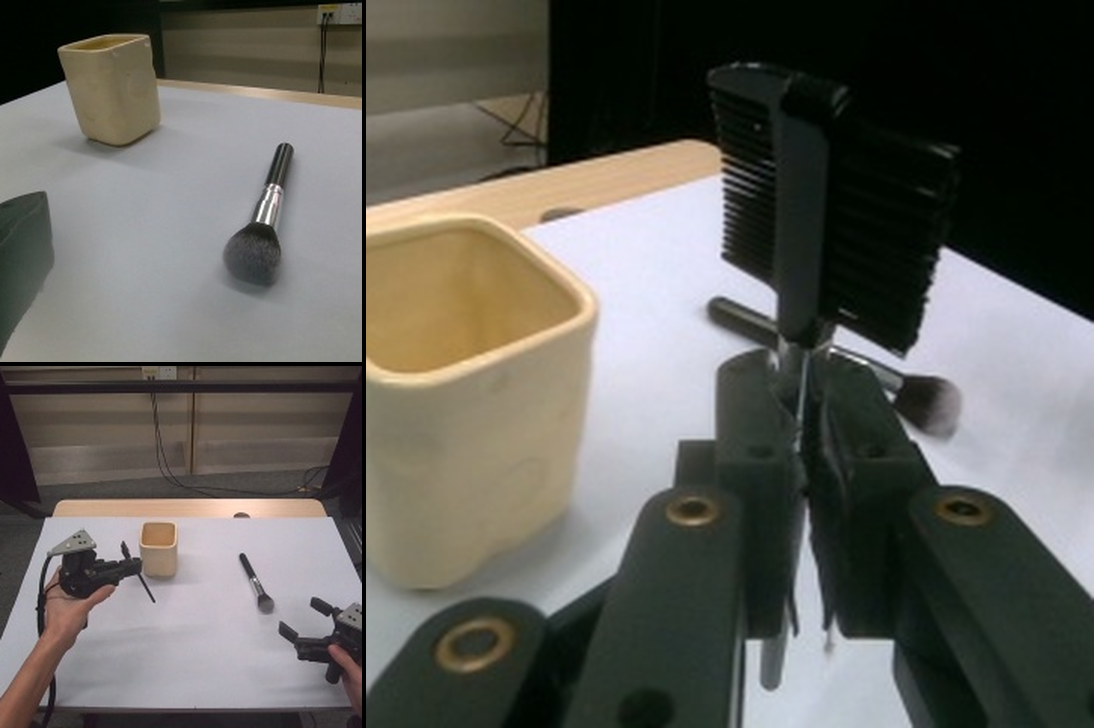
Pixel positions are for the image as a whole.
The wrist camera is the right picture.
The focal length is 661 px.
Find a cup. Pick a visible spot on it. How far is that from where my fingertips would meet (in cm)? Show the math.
Where the fingertips would meet: pixel (784, 407), depth ≈ 11.4 cm
Cup: pixel (440, 389), depth ≈ 17.9 cm
Ahead = object depth - fingertip depth = 17.9 - 11.4 = 6.5 cm
Right of the fingertips ≈ -8.8 cm
Down from the fingertips ≈ -0.1 cm
Total distance = sqrt(ahead^2 + right^2 + down^2) = sqrt(6.5^2 + (-8.8)^2 + (-0.1)^2) = 10.9 cm
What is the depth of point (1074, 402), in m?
0.45
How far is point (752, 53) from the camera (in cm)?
125.0
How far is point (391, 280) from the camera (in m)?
0.24
